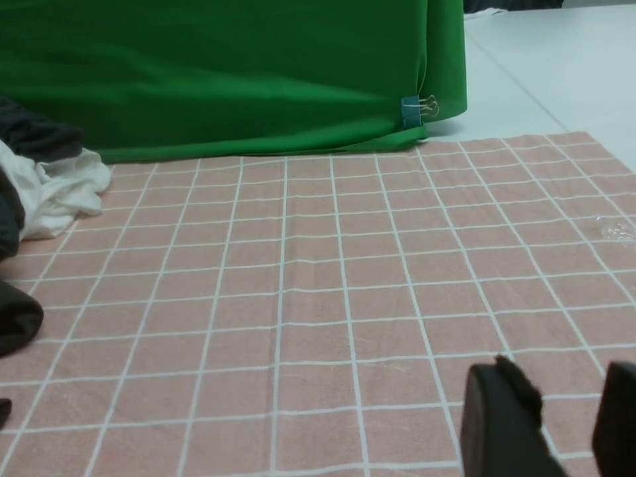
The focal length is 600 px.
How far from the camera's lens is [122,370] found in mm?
354

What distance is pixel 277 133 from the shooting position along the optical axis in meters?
0.628

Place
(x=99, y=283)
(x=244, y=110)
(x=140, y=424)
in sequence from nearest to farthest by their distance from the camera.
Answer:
(x=140, y=424), (x=99, y=283), (x=244, y=110)

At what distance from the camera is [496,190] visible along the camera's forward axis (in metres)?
0.510

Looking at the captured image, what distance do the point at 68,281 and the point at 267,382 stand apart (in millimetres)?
199

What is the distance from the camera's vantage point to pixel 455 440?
0.283m

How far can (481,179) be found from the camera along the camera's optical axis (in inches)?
20.82

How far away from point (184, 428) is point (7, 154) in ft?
0.956

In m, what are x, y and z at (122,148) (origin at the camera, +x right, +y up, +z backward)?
(-0.203, 0.094, -0.634)

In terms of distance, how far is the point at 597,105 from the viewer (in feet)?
2.180

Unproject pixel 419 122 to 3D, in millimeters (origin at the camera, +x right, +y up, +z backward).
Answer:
(105, 120, -622)

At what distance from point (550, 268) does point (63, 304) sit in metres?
0.334

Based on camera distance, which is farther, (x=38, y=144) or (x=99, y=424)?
(x=38, y=144)

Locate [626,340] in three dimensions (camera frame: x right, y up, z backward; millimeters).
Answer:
(173, -57, -334)

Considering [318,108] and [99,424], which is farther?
[318,108]

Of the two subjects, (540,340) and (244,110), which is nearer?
(540,340)

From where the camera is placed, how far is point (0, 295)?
374 millimetres

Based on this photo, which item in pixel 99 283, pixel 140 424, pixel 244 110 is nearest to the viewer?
pixel 140 424

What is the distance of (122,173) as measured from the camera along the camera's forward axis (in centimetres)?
61.8

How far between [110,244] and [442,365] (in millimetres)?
292

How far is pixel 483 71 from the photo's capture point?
819mm

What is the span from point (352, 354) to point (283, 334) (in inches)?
1.86

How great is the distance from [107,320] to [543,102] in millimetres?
536
